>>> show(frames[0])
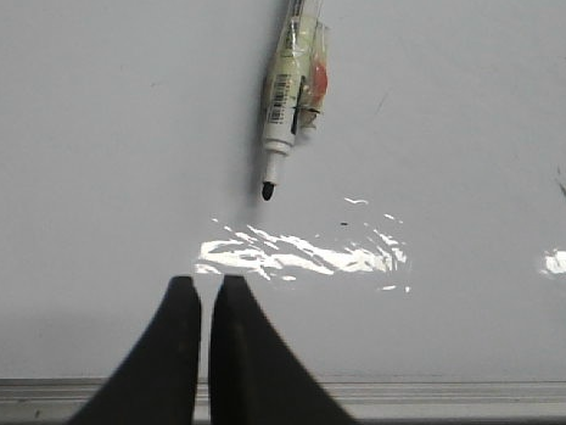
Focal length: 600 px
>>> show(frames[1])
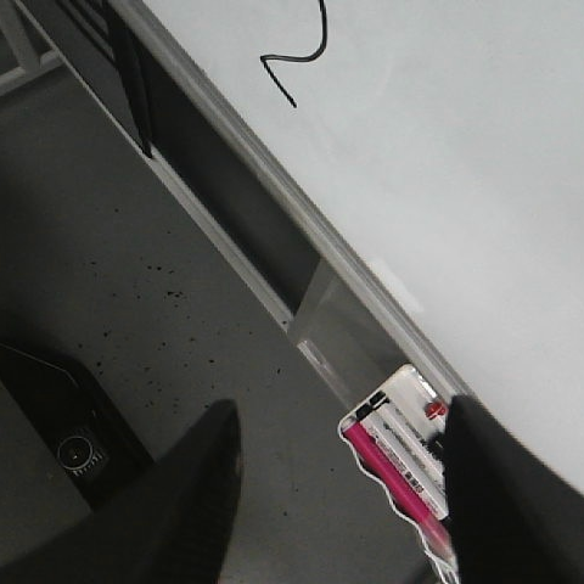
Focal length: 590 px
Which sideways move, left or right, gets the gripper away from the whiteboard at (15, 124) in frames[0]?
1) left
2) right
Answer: 2
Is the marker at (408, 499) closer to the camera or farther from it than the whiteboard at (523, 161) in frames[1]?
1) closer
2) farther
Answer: 2
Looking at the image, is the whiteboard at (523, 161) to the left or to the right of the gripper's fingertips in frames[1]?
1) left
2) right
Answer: 2
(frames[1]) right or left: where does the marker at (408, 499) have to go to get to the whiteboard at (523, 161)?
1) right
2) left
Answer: 1
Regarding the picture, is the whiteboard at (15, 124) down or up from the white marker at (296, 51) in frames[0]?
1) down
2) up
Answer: 1
